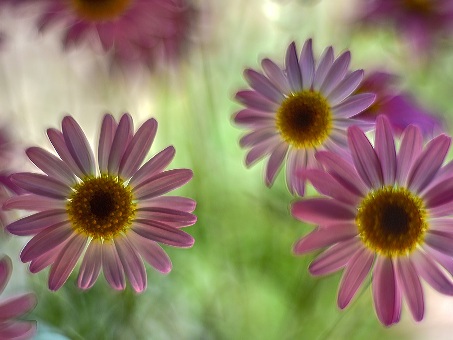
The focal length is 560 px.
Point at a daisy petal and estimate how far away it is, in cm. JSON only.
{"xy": [410, 287], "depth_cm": 11.6}
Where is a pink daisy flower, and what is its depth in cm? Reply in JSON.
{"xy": [391, 218], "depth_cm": 12.1}
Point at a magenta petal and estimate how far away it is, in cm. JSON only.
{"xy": [386, 292], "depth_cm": 11.3}
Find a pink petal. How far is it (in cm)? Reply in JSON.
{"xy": [386, 149], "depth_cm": 11.3}
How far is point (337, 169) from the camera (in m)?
0.11
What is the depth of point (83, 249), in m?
0.12
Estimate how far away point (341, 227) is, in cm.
11.3
